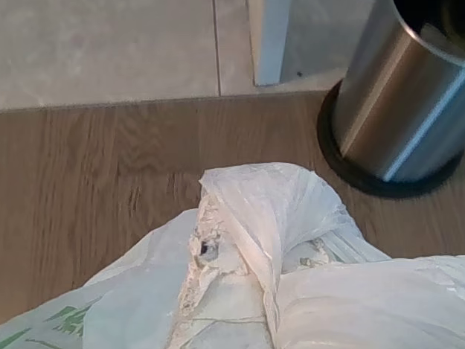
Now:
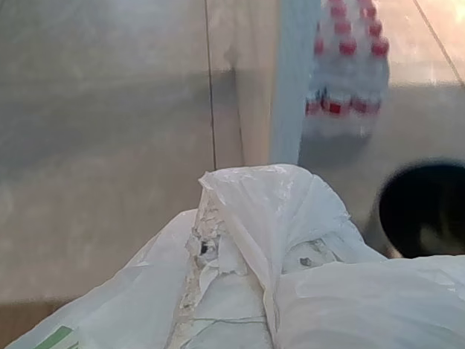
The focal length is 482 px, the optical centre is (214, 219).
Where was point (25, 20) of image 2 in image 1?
out of view
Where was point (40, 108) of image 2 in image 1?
out of view
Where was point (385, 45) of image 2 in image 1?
out of view
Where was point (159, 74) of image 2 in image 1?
out of view
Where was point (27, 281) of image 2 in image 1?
[19, 89]
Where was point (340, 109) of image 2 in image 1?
out of view
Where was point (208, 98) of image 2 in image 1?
out of view
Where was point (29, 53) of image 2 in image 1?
out of view
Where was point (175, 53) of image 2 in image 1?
out of view
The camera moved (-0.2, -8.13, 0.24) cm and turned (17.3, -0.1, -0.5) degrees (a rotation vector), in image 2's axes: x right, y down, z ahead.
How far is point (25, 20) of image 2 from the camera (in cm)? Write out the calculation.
In image 1: out of view, so can't triangulate
Estimated depth ≈ 135.1 cm
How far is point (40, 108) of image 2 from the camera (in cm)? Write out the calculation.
In image 1: out of view, so can't triangulate
Estimated depth ≈ 112.0 cm
